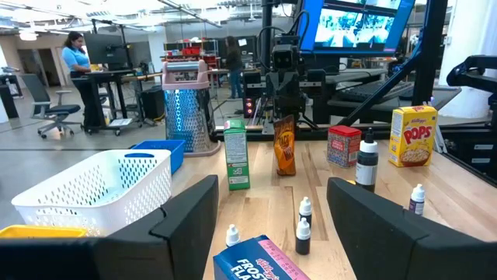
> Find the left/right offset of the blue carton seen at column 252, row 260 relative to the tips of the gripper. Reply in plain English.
Roughly 9 mm left.
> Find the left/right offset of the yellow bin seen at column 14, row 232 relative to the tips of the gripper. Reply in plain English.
Roughly 308 mm left.
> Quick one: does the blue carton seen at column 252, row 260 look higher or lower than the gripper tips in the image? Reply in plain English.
The blue carton seen at column 252, row 260 is lower in the image.
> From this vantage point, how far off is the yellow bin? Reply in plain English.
It's about 314 mm away.
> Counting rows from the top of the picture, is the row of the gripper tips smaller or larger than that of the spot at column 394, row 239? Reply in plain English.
The row number is smaller for the gripper tips.
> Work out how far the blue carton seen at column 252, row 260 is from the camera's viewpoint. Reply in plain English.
About 160 mm.
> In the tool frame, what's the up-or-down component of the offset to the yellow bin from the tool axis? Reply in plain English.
158 mm down relative to the gripper axis.
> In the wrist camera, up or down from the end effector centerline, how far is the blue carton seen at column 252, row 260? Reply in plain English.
Around 70 mm down, I think.
